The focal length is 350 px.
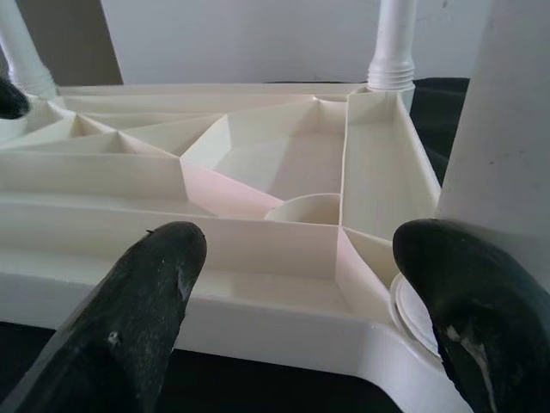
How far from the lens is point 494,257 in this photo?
0.232 feet

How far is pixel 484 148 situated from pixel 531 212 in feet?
0.06

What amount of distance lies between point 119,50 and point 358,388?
1.793ft

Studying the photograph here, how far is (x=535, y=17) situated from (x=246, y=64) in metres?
0.47

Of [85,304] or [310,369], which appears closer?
[85,304]

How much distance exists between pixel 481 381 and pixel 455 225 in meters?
0.04

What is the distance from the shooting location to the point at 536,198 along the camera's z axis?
0.07 meters

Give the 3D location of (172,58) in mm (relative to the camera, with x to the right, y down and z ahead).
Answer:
(-152, -213, 509)

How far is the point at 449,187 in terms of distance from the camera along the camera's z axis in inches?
3.66

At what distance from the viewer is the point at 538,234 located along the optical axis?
7.6 cm

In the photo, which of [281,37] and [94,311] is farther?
[281,37]

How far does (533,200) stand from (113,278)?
8.9 centimetres

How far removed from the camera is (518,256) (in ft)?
0.27

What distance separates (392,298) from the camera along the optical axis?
10.6 centimetres

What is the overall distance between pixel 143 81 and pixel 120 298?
52.9 centimetres

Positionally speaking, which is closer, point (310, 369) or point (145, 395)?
point (145, 395)

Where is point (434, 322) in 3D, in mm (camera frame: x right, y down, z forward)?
(35, 26, 77)

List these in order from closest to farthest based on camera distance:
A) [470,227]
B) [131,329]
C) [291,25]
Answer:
[131,329] → [470,227] → [291,25]

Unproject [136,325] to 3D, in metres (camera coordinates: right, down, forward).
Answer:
(-0.025, 0.022, 0.062)

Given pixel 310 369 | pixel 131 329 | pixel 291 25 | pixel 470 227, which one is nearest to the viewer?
pixel 131 329

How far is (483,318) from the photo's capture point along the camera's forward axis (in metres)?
0.06

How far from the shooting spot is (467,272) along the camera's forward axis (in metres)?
0.07

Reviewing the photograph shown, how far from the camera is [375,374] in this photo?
0.383 feet
